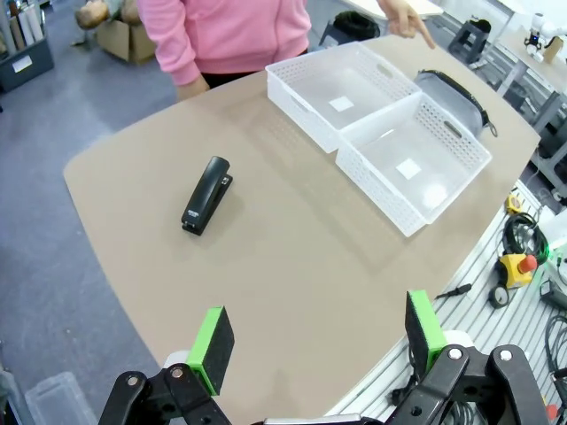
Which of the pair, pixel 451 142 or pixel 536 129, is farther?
pixel 536 129

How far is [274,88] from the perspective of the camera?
23.96 inches

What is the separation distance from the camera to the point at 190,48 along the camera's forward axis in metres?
0.644

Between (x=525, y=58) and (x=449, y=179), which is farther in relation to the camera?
(x=525, y=58)

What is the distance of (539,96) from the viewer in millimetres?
2942

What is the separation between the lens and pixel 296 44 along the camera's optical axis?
0.795 metres

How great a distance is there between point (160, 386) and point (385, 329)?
423mm

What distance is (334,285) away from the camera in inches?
18.63

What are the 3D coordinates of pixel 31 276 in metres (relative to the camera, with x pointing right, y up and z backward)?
(-1.229, -0.287, -1.197)

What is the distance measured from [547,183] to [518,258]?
210.7cm

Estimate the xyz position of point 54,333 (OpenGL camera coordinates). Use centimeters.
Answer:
(-102.1, -51.3, -110.0)

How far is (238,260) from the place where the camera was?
1.544 feet

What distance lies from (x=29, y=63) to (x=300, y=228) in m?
2.677

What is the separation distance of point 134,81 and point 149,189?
187.2 centimetres

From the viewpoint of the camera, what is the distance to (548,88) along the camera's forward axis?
2804mm

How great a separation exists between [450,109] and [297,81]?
0.391 metres

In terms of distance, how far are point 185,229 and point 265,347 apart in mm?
213

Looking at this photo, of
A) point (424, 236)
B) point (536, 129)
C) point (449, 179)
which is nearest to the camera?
point (424, 236)

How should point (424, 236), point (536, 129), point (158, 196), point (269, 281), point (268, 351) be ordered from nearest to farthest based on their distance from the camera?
1. point (268, 351)
2. point (269, 281)
3. point (158, 196)
4. point (424, 236)
5. point (536, 129)

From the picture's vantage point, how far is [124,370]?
3.601 ft

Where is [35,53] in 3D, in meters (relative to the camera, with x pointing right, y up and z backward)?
(-1.946, 1.284, -1.720)

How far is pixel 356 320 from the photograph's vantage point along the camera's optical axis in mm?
450

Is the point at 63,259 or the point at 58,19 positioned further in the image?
the point at 58,19
